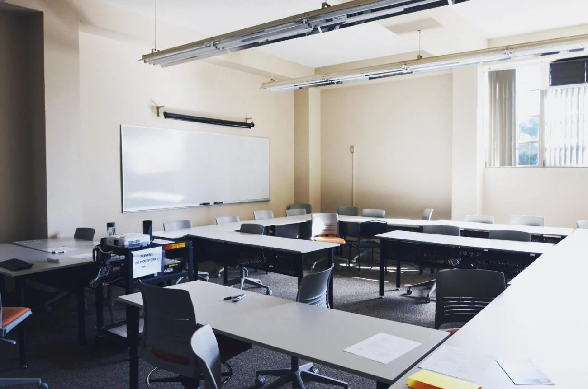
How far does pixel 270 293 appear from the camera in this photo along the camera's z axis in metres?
5.44

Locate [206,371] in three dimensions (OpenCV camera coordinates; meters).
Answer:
(-0.33, 0.67, 1.67)

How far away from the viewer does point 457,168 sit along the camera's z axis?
7445 mm

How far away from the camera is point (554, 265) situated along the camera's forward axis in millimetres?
3617

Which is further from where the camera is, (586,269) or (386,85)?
(386,85)

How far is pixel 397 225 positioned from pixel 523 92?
322 centimetres

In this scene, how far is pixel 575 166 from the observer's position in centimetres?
694

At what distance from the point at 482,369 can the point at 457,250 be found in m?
3.29

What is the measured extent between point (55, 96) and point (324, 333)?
455 cm

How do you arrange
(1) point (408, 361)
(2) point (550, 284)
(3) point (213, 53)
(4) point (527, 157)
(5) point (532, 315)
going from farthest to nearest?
(4) point (527, 157)
(3) point (213, 53)
(2) point (550, 284)
(5) point (532, 315)
(1) point (408, 361)

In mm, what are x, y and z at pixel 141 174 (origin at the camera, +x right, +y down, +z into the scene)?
(-2192, -293, 6340)

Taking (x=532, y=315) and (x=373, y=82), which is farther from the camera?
(x=373, y=82)

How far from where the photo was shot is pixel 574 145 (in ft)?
22.9

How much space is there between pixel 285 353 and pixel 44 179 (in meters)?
4.32

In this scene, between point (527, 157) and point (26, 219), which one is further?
point (527, 157)

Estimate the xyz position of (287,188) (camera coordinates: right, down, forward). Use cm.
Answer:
(-13, -12, 896)

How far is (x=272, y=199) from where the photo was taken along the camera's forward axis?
8.58 meters

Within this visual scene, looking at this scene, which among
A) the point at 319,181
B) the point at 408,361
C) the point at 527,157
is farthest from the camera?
the point at 319,181

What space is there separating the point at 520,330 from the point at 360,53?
6.44 m

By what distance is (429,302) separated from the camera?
17.0 ft

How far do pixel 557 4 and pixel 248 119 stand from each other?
195 inches

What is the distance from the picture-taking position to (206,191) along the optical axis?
23.9ft

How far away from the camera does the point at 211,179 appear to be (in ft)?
24.2
